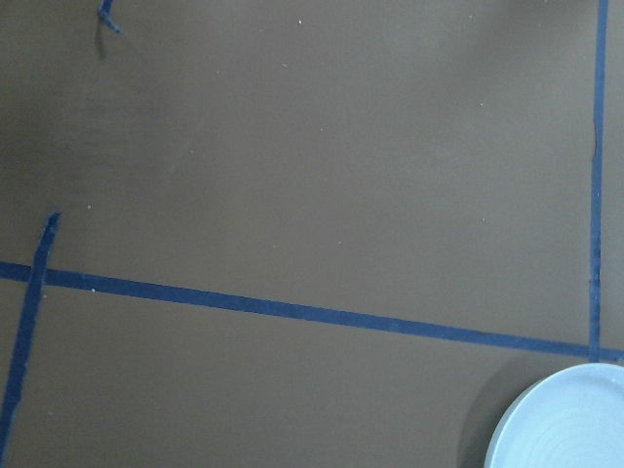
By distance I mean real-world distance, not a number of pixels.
dist the point at x=502, y=213 to the point at x=415, y=273: 9 centimeters.
depth of the point at x=415, y=273: 33 centimeters.
estimated 3D distance, the point at x=458, y=401 to the point at x=266, y=326: 15 centimeters.
the point at x=107, y=214-to-point at x=502, y=213 depth gap: 6 centimeters.
deeper of the point at x=266, y=326 and the point at x=556, y=298: The point at x=556, y=298.
the point at x=291, y=197 depth: 32 centimeters.
camera depth of the point at x=458, y=401: 33 centimeters.
